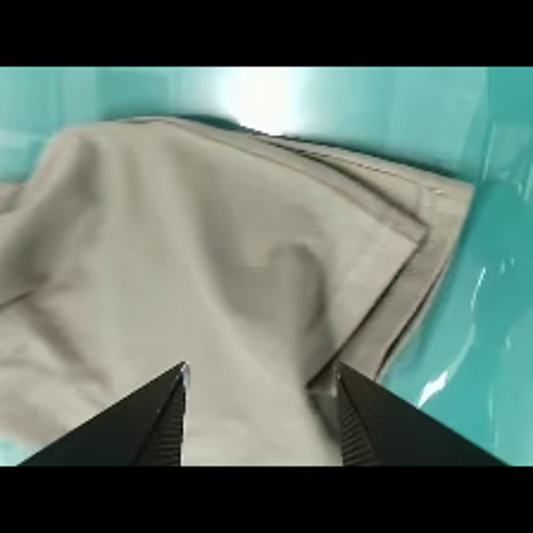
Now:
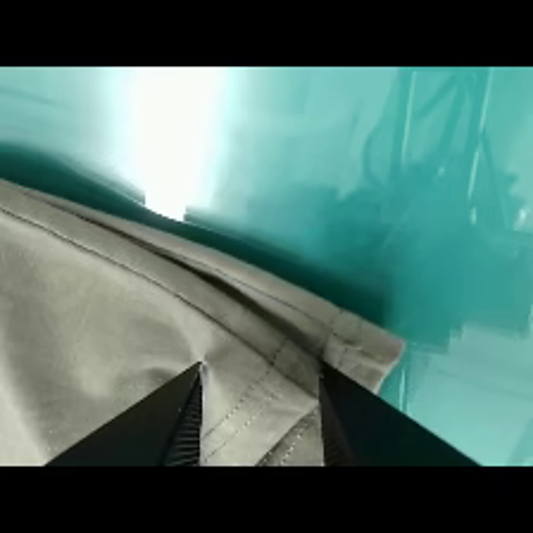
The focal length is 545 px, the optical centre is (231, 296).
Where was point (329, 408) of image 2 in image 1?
on the gripper
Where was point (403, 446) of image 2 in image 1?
on the gripper
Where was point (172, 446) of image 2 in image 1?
on the gripper
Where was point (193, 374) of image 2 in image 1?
on the gripper
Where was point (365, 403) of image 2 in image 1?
on the gripper
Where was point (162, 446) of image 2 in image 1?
on the gripper
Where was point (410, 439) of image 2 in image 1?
on the gripper
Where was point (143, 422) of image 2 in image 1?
on the gripper
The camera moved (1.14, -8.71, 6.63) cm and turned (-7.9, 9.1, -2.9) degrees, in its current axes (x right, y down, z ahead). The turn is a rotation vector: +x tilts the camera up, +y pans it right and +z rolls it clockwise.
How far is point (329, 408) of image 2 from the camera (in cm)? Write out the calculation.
Match in image 1: it moves with the camera, so can't triangulate
Depth by eye ≈ 14.4 cm
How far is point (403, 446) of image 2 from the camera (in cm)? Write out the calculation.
Match in image 1: it moves with the camera, so can't triangulate
Depth by eye ≈ 11.1 cm
